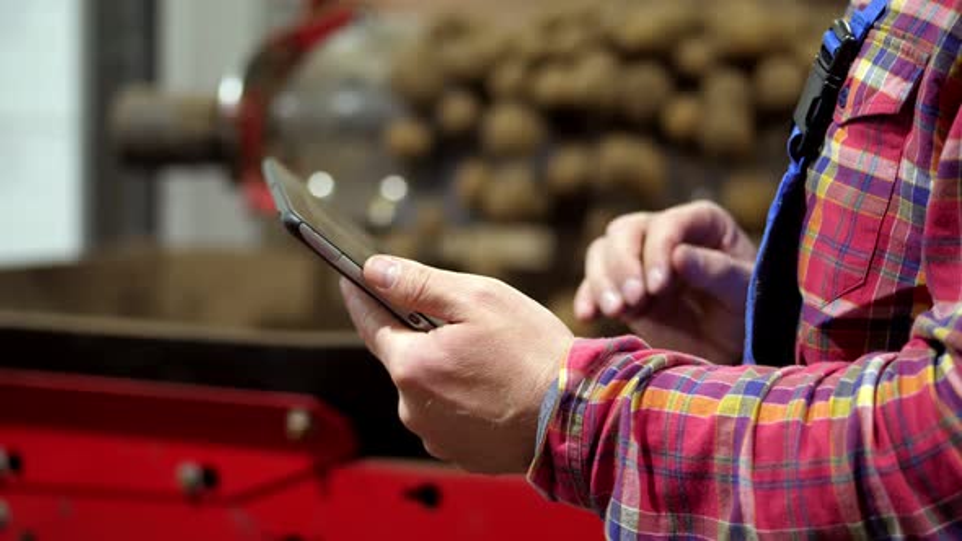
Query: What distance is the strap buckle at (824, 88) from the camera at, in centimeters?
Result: 92.7 centimeters
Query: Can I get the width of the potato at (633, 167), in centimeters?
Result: 5.7 centimeters
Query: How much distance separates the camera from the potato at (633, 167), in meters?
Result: 1.725 meters
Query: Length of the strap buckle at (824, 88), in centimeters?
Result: 7.6 centimeters
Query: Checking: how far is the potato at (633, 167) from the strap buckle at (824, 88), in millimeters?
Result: 799 millimeters
